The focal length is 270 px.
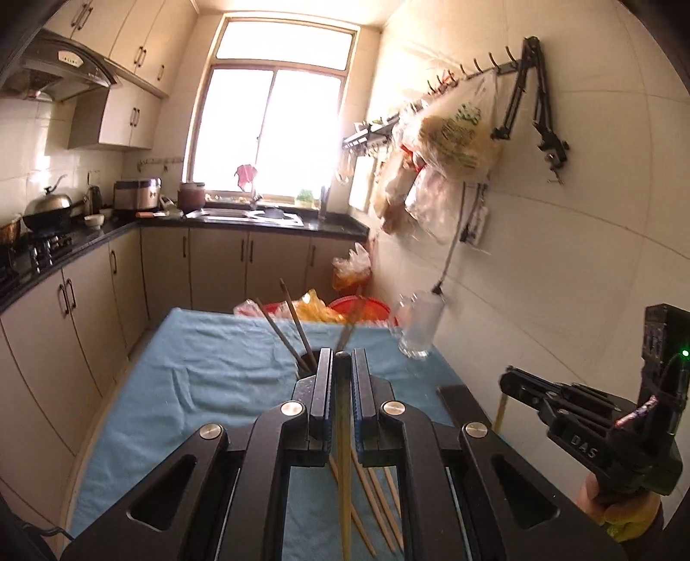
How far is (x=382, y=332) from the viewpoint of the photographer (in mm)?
718

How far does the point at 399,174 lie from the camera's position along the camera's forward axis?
1.012m

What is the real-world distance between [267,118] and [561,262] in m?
2.101

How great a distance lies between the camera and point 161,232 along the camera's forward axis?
1293 mm

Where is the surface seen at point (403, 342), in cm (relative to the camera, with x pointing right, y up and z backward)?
(15.2, -13.9, -64.8)

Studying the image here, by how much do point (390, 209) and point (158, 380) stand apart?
1.073 meters

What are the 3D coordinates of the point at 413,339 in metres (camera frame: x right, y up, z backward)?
(0.171, -0.127, -0.626)

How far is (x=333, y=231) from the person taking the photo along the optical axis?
1.566 metres

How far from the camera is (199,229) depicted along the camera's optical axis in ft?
4.436

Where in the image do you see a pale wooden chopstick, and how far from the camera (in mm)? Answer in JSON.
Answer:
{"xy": [345, 475], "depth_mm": 101}

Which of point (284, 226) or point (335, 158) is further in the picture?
point (335, 158)

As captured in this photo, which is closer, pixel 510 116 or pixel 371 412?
pixel 371 412

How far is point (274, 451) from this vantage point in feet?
0.198

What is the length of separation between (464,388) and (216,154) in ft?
7.171

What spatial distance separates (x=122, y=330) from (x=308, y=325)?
4.118ft

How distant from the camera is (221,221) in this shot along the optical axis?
1.387m

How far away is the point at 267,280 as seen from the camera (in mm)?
1579

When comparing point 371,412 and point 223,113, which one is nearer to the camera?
point 371,412
